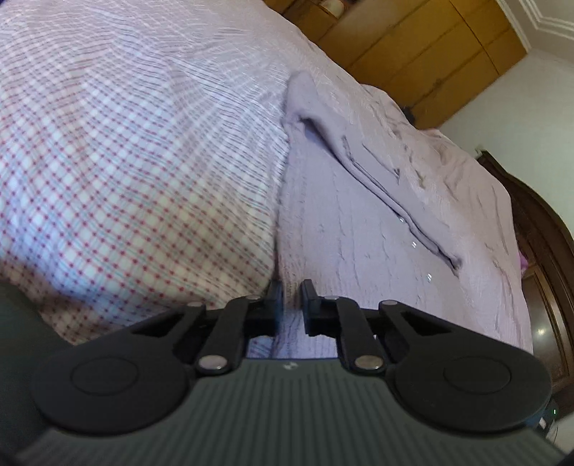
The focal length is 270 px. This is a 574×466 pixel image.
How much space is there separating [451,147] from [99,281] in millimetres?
1835

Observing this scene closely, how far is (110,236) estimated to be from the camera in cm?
11.3

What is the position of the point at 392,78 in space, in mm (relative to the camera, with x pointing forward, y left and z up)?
(2592, -1205, 1728)

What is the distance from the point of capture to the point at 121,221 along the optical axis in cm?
11.8

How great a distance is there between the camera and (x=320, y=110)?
378 mm

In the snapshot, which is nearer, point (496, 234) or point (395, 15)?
point (496, 234)

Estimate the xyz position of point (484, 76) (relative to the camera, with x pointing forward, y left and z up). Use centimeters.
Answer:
(235.8, -254.2, 196.8)

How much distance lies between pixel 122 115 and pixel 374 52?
311.8 centimetres

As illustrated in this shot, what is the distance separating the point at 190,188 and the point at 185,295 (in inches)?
2.40

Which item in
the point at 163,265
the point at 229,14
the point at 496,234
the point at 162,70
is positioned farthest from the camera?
the point at 496,234

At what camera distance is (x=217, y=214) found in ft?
0.507

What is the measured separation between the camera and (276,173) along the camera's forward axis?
21.5 centimetres

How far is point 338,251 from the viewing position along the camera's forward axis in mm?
224

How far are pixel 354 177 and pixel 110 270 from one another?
320 mm

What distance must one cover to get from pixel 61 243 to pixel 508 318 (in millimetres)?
1093

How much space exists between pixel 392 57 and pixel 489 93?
1547 millimetres

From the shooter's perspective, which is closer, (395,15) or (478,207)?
(478,207)

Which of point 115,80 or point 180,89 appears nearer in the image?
point 115,80

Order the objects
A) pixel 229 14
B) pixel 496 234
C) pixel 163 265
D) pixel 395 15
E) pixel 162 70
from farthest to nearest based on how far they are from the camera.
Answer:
pixel 395 15
pixel 496 234
pixel 229 14
pixel 162 70
pixel 163 265

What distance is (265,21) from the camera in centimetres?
68.8

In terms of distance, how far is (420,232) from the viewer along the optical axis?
45.4 cm

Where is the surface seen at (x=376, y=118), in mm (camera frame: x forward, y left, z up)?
(998, -363, 447)

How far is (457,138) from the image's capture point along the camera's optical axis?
8.552 feet
